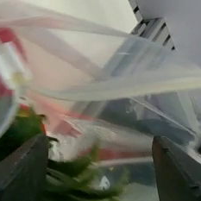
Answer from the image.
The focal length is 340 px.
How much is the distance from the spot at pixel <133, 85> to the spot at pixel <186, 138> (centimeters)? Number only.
3.8
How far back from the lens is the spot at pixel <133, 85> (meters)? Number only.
0.139
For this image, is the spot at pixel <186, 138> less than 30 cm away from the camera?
yes
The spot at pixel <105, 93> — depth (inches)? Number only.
5.7
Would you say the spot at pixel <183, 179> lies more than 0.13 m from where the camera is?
no
